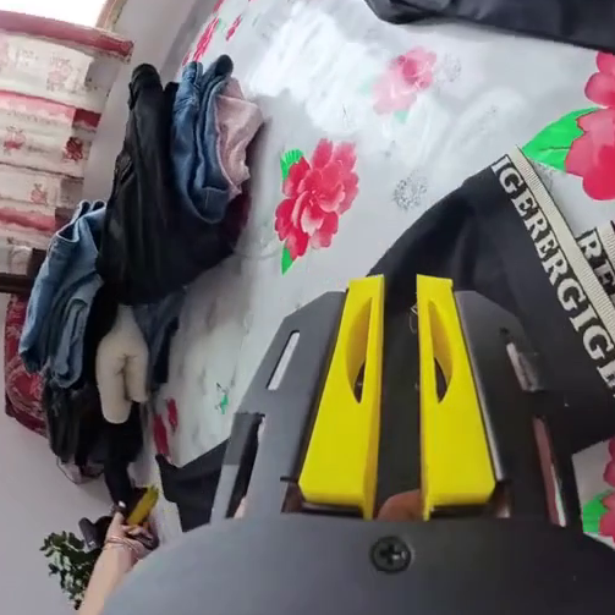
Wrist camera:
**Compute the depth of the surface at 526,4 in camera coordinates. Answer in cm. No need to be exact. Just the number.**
19

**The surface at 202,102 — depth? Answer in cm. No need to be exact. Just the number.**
55

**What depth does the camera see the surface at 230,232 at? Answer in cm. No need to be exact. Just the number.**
57

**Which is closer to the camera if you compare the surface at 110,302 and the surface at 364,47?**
surface at 364,47

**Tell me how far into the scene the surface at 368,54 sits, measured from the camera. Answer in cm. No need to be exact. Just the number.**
37

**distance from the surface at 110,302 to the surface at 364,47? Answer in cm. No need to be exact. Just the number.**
75

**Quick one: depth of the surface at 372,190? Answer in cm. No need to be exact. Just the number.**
35

